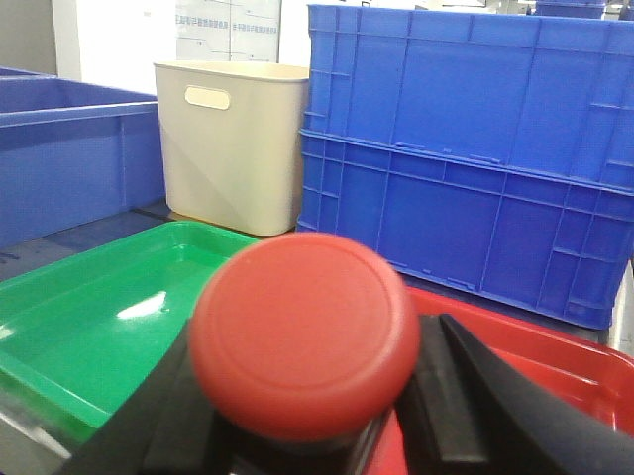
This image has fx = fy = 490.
Tell me which of the spot at column 23, row 391 and the spot at column 468, row 99 sits nearer to the lens. Use a full sentence.
Answer: The nearer to the camera, of the spot at column 23, row 391 and the spot at column 468, row 99, is the spot at column 23, row 391.
the depth at the spot at column 420, row 267? Use a full sentence.
Answer: In this image, the depth of the spot at column 420, row 267 is roughly 25.2 inches.
Next, the distance between the spot at column 23, row 391 and the spot at column 269, row 454. Use a full sentence.
Answer: The direct distance between the spot at column 23, row 391 and the spot at column 269, row 454 works out to 14.2 inches.
Could you check which is nearer to the camera, the spot at column 558, row 123 or the spot at column 269, row 454? Use a full sentence.
Answer: Between the spot at column 558, row 123 and the spot at column 269, row 454, the one closer to the camera is the spot at column 269, row 454.
Work out how far the spot at column 483, row 279 is from the camera's viewpoint. Use a full sentence.
Answer: From where the picture was taken, the spot at column 483, row 279 is about 23.7 inches away.
How far is the spot at column 483, row 279 away from the spot at column 420, row 267? Use a full sentence.
Answer: The direct distance between the spot at column 483, row 279 and the spot at column 420, row 267 works out to 3.2 inches.
